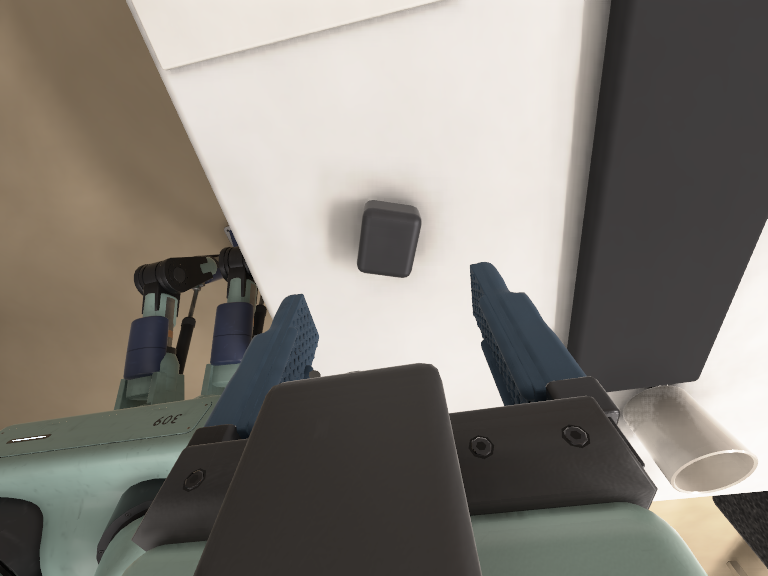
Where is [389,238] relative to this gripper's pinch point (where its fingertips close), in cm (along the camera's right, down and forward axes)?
(0.2, -4.8, 10.6)

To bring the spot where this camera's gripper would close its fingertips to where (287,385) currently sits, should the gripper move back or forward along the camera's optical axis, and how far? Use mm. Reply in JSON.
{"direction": "back", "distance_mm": 102}

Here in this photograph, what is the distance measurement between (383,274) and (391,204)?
6.1 centimetres

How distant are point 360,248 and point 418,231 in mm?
51

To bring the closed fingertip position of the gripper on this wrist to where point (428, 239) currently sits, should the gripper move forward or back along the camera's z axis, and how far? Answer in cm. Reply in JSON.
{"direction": "forward", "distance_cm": 14.7}

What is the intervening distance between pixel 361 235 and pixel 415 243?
0.150 feet

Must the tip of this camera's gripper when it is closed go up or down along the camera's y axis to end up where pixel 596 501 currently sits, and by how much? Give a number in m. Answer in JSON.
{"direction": "down", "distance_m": 0.028}

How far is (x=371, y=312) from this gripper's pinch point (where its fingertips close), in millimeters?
191

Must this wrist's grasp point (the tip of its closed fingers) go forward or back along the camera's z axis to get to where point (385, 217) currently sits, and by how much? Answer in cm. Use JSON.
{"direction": "forward", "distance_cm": 9.7}

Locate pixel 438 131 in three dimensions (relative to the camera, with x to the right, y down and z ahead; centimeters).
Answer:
(4.4, -12.7, 25.7)

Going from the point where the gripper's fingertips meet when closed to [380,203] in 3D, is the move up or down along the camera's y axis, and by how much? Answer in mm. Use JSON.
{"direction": "up", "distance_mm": 79}

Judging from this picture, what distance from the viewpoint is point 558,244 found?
30.7 cm

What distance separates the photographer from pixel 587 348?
34.5 centimetres

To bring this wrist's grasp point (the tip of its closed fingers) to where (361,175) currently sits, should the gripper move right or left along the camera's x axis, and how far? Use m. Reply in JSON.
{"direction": "left", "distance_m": 0.022}

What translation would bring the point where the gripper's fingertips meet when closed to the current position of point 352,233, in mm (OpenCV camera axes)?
(-33, -59, 143)

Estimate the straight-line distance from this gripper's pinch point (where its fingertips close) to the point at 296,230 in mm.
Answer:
177

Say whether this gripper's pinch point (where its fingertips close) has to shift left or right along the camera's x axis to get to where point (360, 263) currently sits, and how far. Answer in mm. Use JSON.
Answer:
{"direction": "left", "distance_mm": 23}

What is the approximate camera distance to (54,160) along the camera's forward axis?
983mm

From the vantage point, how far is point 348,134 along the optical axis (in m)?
0.259

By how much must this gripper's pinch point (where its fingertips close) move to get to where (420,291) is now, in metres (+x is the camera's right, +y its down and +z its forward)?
(0.036, -0.004, 0.176)
